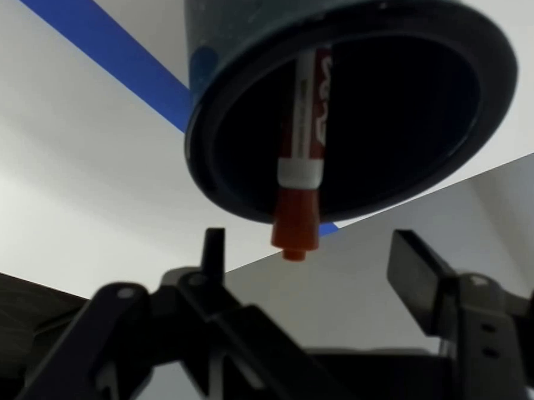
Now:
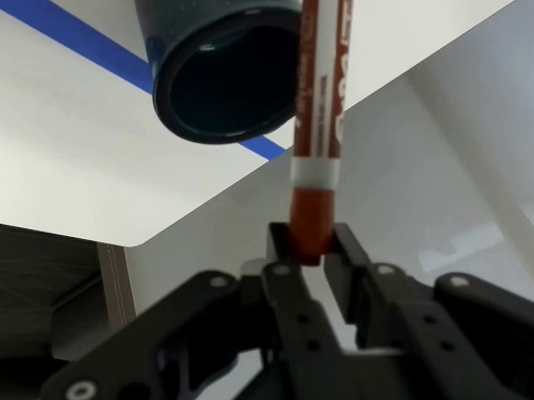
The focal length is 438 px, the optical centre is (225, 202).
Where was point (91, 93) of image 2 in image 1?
[99, 115]
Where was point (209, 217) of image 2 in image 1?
hidden
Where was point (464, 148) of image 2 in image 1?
[518, 248]
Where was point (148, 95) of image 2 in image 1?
[182, 133]
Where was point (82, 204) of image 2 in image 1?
[68, 252]
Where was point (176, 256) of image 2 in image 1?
hidden
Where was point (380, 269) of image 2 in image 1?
on the gripper
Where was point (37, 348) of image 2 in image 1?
[12, 370]
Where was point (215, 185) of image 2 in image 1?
[240, 255]
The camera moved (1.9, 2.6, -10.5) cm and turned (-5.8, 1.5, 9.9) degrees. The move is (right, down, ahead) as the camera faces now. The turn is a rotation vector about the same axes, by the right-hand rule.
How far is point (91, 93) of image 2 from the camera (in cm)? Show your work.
In image 1: (99, 115)
Lens distortion: small
With the camera's turn undone = (99, 115) rotated by (5.8, -1.5, -9.9) degrees = (66, 92)
Disparity in x = 66 - 91 = -25 px
Pixels from centre = 66 - 225 = -159 px
Depth = (focal length * move right - pixels from centre * move ahead) / disparity = (438 * 1.9 - (-159) * (-10.5)) / (-25) = (832.2 - 1669.5) / (-25) = -837.3 / (-25) = 33.5 cm
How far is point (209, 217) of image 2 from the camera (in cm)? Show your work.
In image 1: hidden, so can't triangulate
Estimated depth: about 147.5 cm
